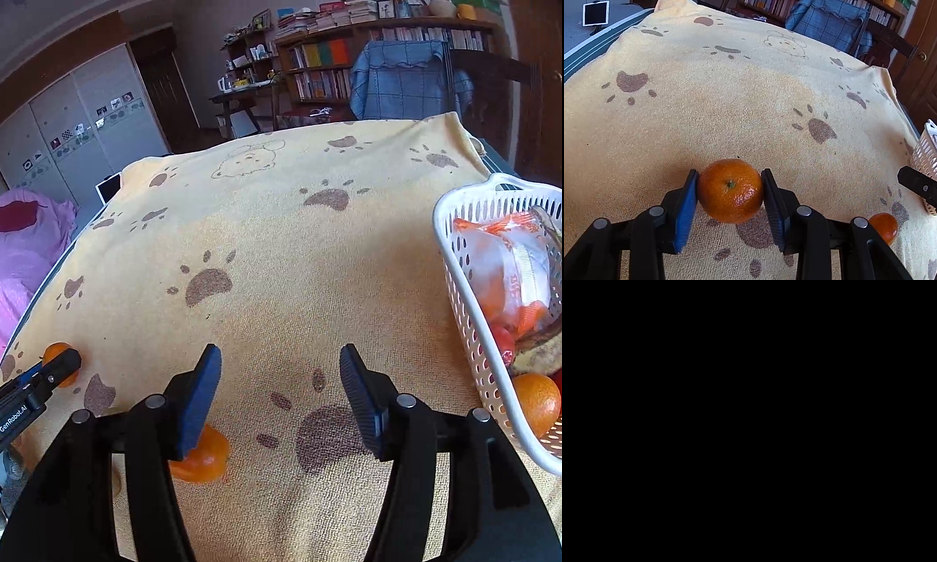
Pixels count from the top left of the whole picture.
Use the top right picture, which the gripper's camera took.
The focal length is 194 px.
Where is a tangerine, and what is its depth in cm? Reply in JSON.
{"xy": [730, 196], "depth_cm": 9.7}
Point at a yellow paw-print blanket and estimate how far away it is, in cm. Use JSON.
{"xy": [732, 93], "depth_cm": 22.4}
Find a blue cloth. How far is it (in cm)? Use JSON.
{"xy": [826, 20], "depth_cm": 109.8}
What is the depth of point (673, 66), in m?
0.234
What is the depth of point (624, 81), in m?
0.201
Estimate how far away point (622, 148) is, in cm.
14.5
